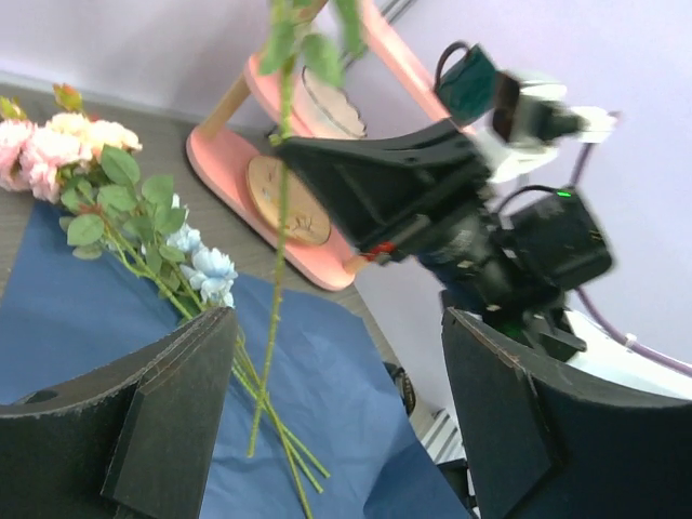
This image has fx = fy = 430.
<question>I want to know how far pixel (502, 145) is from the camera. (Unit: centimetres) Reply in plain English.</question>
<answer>The camera is 27.4 cm from pixel (502, 145).</answer>
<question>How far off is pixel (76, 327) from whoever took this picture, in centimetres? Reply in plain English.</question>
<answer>42.7 cm or so.</answer>
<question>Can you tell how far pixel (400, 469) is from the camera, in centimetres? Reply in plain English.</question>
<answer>Depth: 59.4 cm.</answer>
